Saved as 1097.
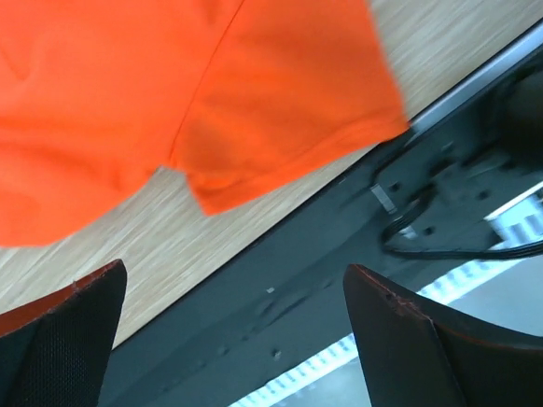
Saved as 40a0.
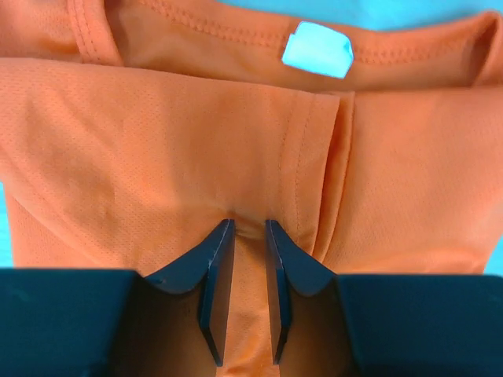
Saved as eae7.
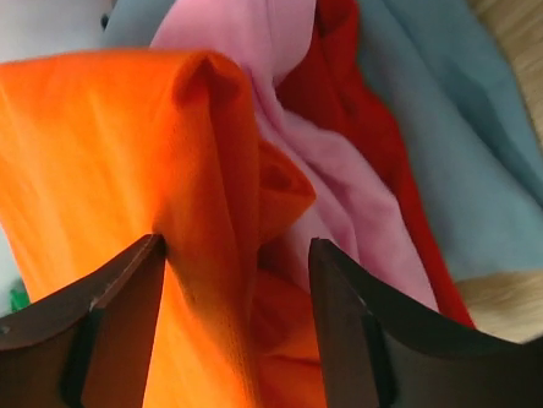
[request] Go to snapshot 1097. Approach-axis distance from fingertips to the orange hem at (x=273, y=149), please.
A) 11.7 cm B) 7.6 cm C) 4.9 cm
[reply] A
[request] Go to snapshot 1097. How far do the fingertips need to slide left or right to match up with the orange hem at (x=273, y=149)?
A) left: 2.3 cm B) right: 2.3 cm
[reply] B
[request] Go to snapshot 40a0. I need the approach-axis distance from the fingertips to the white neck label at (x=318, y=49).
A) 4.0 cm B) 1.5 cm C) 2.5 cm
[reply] A
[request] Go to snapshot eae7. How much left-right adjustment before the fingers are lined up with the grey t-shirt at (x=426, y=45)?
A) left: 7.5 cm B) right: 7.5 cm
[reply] B
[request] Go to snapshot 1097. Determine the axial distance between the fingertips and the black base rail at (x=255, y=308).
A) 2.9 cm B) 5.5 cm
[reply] B
